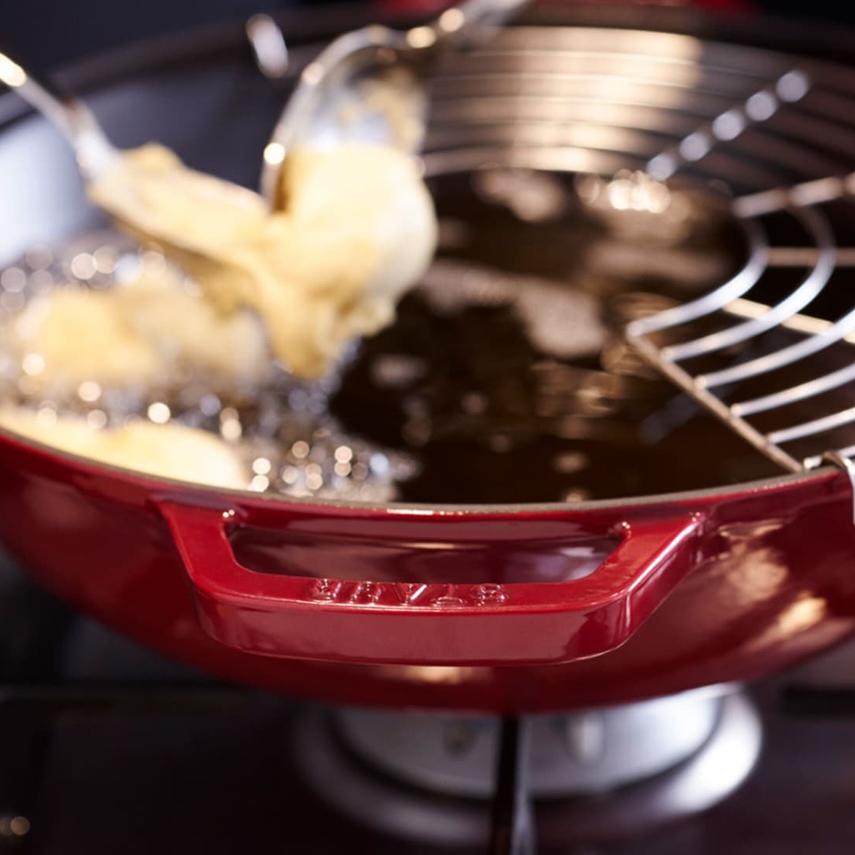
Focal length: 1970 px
1. How long does the pale yellow batter at x=290, y=246 measure from end to end in meters?
0.100 meters
2. I'm wondering how far the stove burner at x=557, y=775 is from the wok's side handle at x=429, y=604. I need it in meters.
0.132 meters
3. The wok's side handle at x=429, y=604 — how long is it in meters?
0.111 meters
4. Please tell me how long the stove burner is. I need it in meters.
0.126 meters
